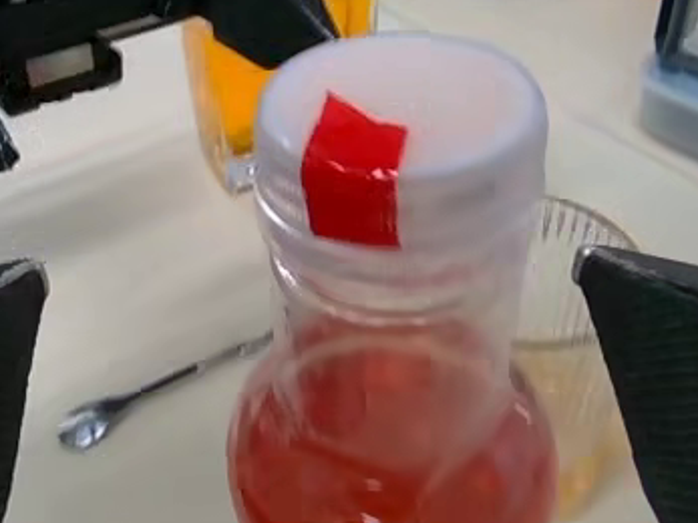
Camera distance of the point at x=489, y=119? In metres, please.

0.096 m

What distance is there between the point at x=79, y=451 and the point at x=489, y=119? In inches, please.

9.4 in

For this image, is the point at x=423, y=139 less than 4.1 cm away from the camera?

nope

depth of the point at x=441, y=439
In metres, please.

0.125 m

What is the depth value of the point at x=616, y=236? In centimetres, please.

24.4 cm

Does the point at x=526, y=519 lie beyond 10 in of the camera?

nope

